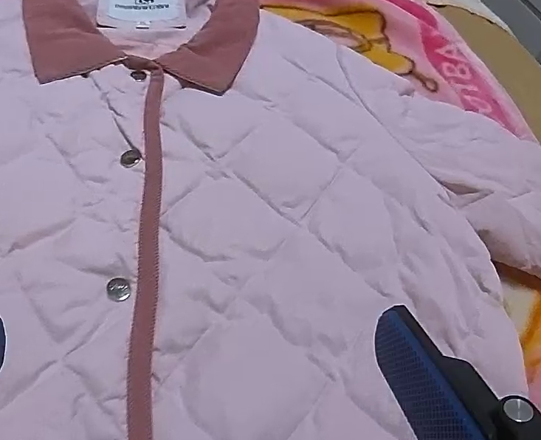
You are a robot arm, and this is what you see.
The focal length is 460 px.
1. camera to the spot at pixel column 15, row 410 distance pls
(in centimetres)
17.9 cm
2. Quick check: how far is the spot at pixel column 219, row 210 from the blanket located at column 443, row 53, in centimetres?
40.7 cm
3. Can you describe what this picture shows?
A pale pink jacket with a darker collar is spread out on a colorful pink and yellow fabric, with part of a gripper visible at the lower right.
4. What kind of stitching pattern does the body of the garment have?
It has a quilted diamond pattern.
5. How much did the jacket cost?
The photo can't tell me that.
